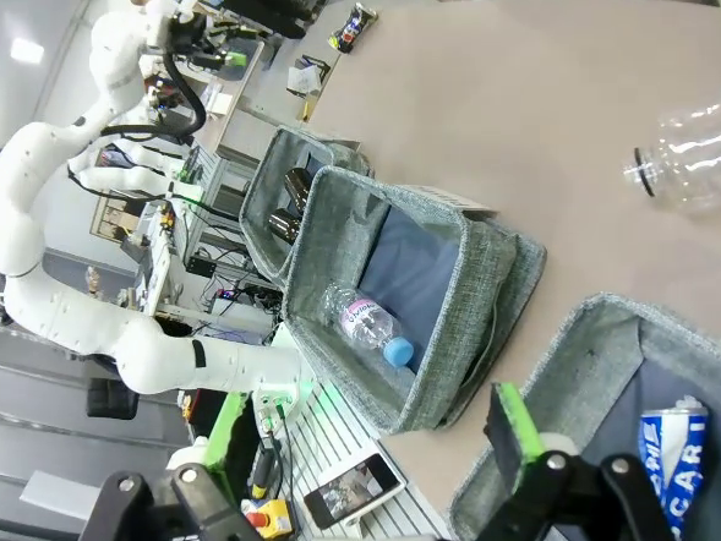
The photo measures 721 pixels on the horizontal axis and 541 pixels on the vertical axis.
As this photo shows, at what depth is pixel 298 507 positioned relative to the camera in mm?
833

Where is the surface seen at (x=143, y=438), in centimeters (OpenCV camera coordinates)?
(-188.1, 145.8, 332.1)

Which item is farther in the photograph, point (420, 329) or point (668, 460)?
point (420, 329)

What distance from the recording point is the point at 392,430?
0.39 m

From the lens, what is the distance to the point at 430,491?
0.43m

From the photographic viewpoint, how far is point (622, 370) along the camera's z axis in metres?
0.30

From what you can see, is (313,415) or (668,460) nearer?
(668,460)

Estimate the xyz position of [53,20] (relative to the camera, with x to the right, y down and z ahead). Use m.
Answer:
(-3.118, -2.532, 3.160)

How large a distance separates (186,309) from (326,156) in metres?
1.90

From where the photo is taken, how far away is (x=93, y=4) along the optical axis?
3.52 m

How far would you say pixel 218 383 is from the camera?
884mm

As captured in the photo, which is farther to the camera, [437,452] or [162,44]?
[162,44]

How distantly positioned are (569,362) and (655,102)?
0.840 ft

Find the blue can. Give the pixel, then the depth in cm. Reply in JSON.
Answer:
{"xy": [671, 457], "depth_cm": 21.6}

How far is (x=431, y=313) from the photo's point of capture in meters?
0.50

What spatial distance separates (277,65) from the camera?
13.236ft

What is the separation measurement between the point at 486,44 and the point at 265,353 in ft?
2.43

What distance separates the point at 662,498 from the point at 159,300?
2431mm
